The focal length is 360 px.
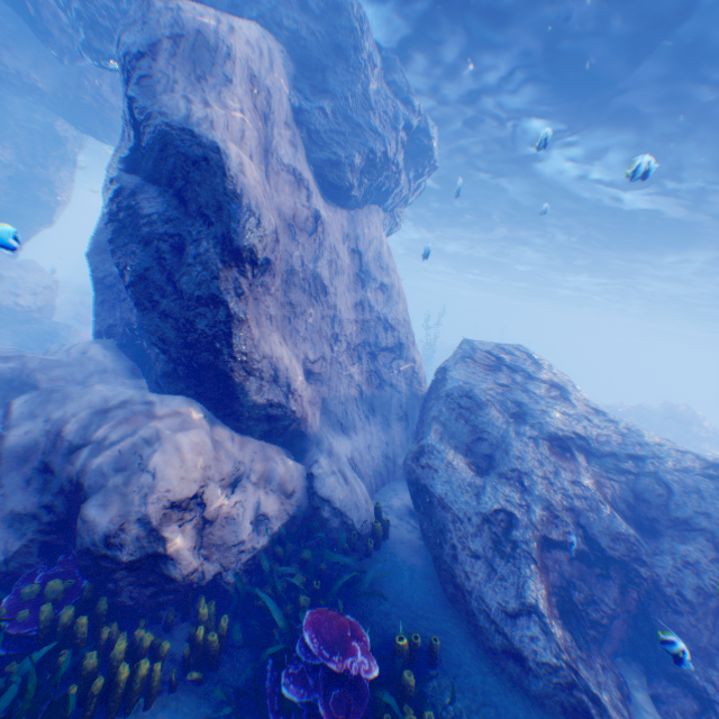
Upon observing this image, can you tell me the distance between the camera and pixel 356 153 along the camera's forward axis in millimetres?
9039

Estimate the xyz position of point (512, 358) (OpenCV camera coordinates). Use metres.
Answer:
(4.16, -0.02, 9.74)

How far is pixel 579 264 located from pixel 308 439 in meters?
27.3

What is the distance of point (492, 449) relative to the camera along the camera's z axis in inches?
295

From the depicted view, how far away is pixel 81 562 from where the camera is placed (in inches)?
167

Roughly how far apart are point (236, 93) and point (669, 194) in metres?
16.3

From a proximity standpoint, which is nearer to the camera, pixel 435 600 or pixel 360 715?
pixel 360 715

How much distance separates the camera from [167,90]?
5.61 m

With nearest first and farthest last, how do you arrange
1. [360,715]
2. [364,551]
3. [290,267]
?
1. [360,715]
2. [364,551]
3. [290,267]

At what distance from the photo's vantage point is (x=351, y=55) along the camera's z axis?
29.5ft

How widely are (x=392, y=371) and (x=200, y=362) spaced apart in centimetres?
588

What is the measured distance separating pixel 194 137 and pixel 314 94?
5.43 metres

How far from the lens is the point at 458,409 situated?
26.3 ft

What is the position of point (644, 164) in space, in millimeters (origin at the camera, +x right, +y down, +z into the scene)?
(5202, -3560, 6566)

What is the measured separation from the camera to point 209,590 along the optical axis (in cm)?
514

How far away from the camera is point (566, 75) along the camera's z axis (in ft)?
31.0

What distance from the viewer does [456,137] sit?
13781 mm

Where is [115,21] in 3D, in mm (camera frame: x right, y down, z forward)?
(-6043, -8349, 8891)

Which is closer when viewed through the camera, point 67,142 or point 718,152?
point 718,152

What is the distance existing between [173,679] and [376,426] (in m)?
6.40

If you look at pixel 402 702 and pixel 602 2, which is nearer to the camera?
pixel 402 702

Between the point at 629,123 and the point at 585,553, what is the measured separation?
11.9 m

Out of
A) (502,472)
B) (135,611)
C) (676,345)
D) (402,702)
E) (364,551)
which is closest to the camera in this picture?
(402,702)
